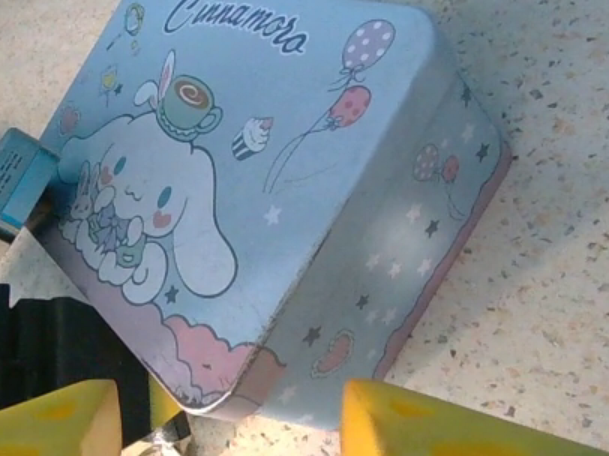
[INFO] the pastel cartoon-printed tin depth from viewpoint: 18.4 cm
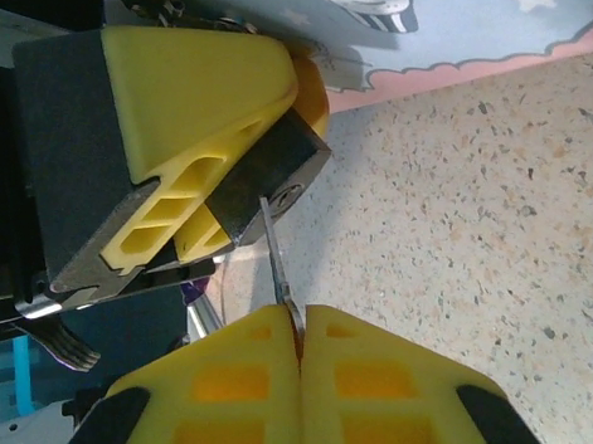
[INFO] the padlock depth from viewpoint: 11.0 cm
